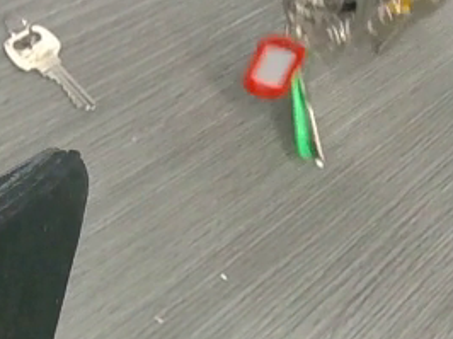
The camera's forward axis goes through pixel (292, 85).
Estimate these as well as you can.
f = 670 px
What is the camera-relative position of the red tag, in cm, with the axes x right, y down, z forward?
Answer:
(-0.7, -1.3, 31.6)
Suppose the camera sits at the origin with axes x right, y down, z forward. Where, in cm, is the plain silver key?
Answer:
(-12.7, -1.8, 32.3)
